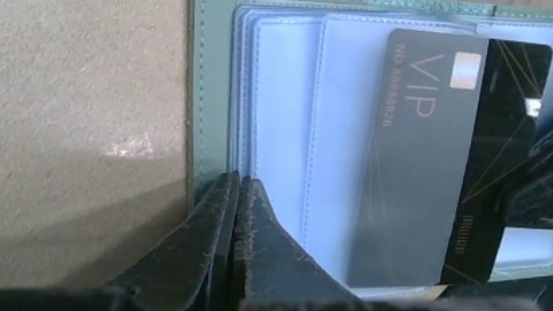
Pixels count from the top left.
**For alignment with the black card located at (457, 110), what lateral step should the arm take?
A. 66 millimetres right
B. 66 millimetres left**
A

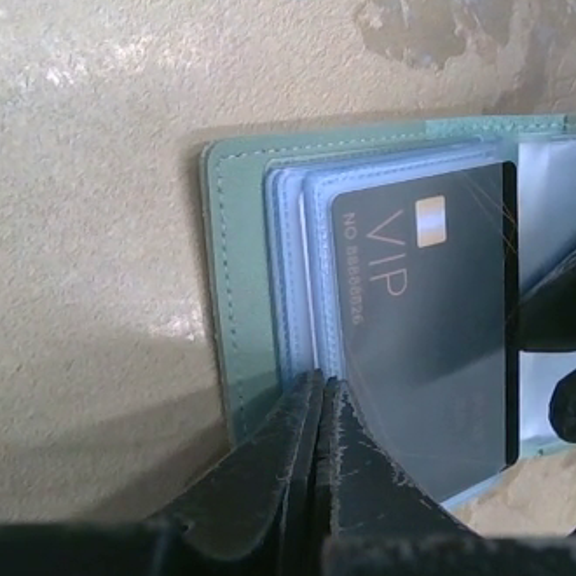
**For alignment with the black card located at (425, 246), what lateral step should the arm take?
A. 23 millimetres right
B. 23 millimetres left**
A

